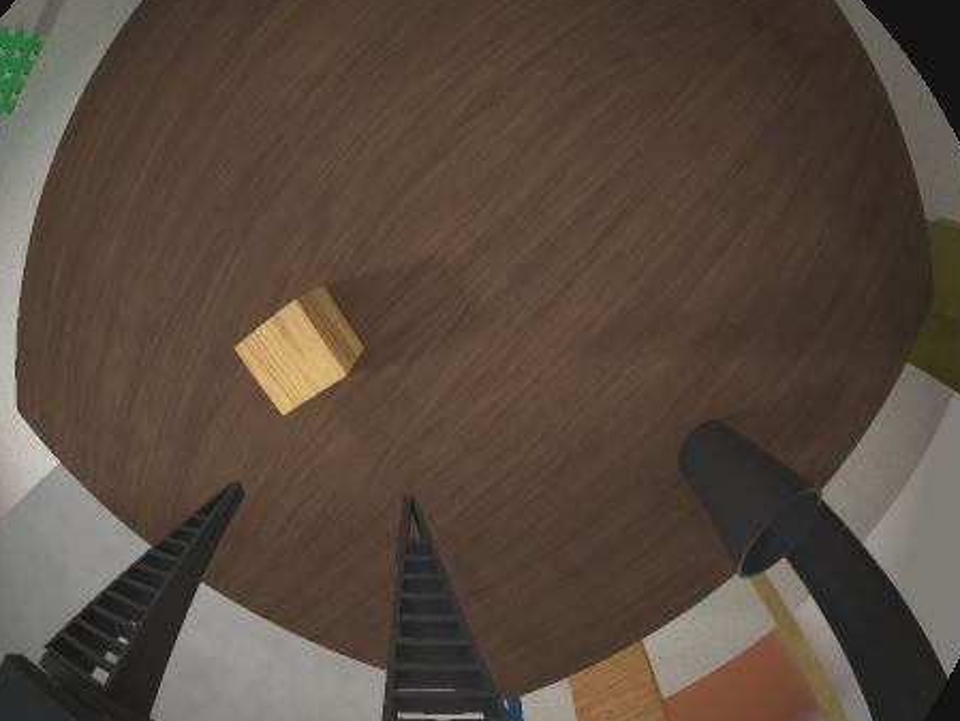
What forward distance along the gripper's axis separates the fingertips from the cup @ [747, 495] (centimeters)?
1.3 cm in the pointing direction.
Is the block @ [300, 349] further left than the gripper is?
yes
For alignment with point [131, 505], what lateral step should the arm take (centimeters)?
Should be 25.0 cm left.
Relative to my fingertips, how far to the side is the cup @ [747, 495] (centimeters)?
It's 20.7 cm right.
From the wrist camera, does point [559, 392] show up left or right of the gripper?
Point [559, 392]? right.
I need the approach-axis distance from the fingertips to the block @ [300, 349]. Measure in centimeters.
I'd say 4.9 cm.
